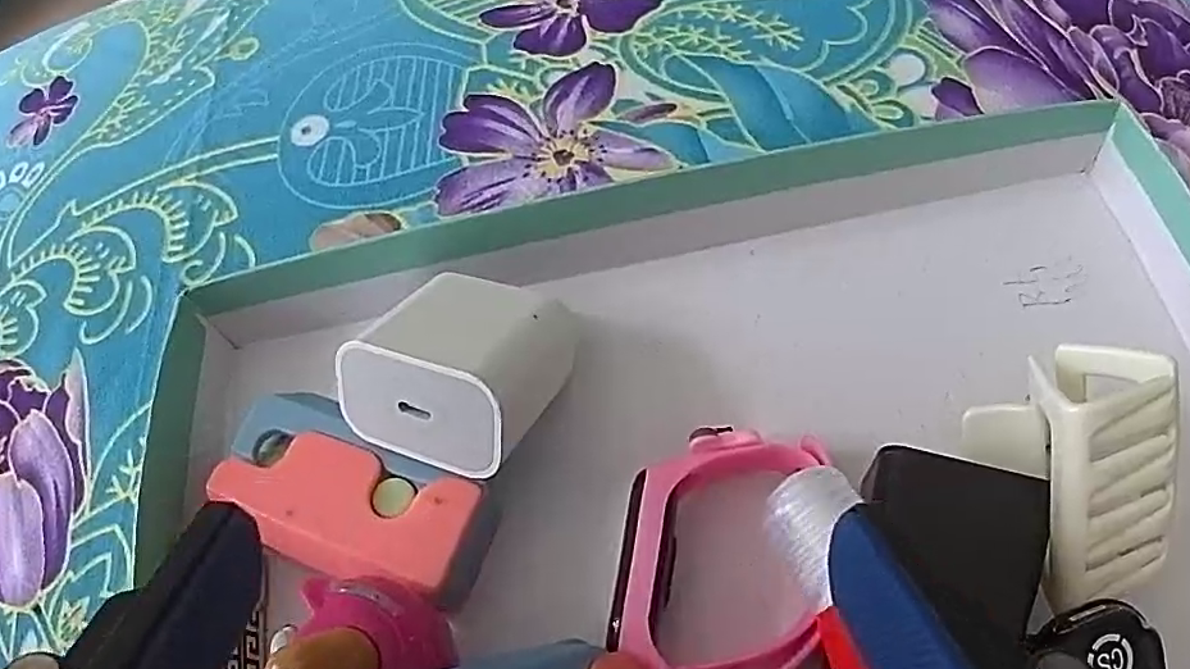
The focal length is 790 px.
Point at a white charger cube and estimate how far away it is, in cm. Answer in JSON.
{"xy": [455, 373], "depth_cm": 16.2}
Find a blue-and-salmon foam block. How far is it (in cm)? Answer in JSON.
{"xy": [351, 505], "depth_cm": 17.4}
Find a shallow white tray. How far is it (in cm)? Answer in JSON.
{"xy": [801, 210], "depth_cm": 21.2}
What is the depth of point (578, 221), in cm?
20.8
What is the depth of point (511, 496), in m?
0.19
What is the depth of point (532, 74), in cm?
26.9
